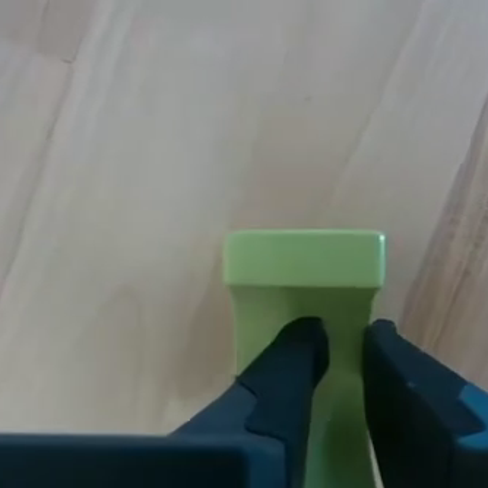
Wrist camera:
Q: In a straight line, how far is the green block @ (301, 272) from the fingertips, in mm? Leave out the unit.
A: 25
